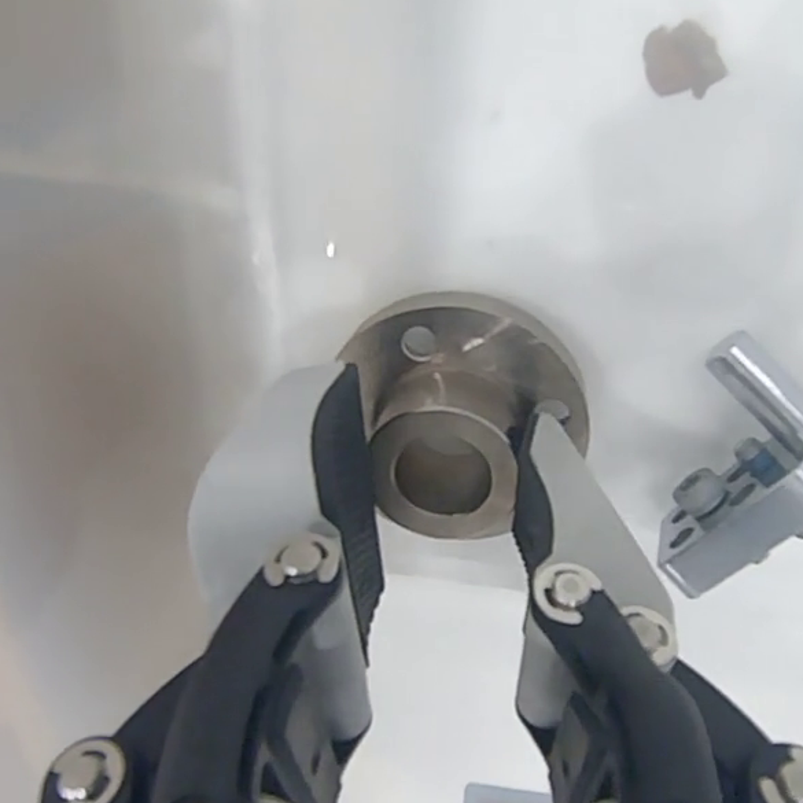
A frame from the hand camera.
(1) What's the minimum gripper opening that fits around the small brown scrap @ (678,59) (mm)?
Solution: 12 millimetres wide.
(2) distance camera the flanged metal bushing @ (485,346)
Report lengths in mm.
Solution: The flanged metal bushing @ (485,346) sits about 125 millimetres away.
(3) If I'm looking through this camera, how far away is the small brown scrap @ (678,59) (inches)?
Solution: That's 4 inches.
